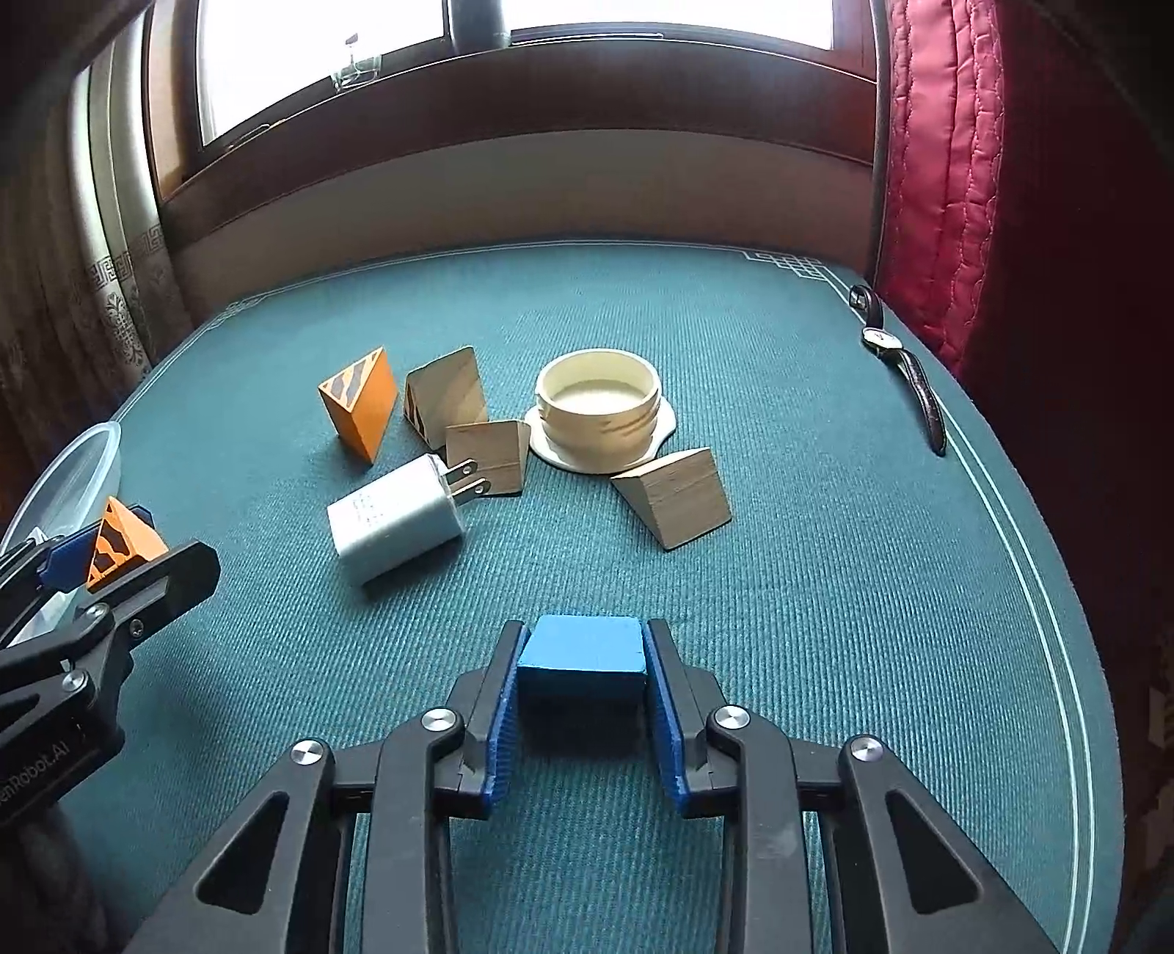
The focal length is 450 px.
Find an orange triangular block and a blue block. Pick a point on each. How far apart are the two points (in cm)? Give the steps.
Orange triangular block: pixel (360, 395), depth: about 17.2 cm
Blue block: pixel (572, 657), depth: about 10.6 cm
Difference across the image: about 12.7 cm
Depth difference = 17.2 - 10.6 = 6.6 cm
Straight-line distance = sqrt(difference across the image^2 + depth difference^2) = sqrt(12.7^2 + 6.6^2) = 14.3 cm
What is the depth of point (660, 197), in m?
0.388
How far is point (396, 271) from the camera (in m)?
0.374
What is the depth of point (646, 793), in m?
0.099
